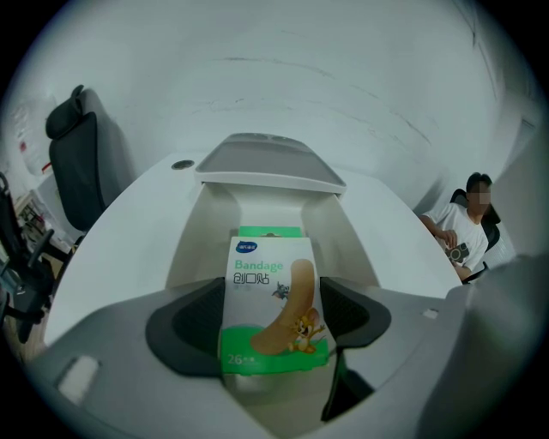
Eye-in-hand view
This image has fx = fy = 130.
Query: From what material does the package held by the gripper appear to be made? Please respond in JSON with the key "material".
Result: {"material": "cardboard"}
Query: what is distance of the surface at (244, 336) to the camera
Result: 2.6 inches.
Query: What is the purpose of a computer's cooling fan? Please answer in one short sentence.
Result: A cooling fan moves air through a computer to prevent its components from overheating.
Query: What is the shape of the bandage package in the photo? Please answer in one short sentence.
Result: The bandage package is a rectangular box.
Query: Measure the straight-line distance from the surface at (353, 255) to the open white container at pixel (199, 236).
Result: 6.4 inches.
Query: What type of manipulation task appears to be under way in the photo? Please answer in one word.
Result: Grasping
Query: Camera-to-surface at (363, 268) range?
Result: 4.2 inches.
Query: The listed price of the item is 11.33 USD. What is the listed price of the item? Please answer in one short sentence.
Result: The listed price of the item is 11.33 USD.
